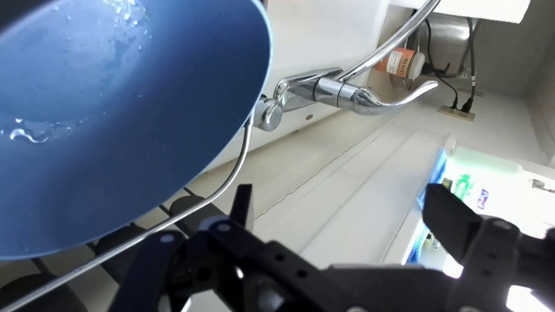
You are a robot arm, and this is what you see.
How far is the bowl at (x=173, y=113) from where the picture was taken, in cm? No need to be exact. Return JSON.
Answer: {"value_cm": 24}
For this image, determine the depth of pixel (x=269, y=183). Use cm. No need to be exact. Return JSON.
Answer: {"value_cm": 52}
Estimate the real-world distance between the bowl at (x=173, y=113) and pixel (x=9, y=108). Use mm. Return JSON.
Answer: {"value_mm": 93}
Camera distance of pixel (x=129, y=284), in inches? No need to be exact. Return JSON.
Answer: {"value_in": 3}
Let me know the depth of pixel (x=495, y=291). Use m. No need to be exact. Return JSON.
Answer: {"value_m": 0.08}
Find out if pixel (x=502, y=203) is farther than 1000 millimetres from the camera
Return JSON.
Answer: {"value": false}
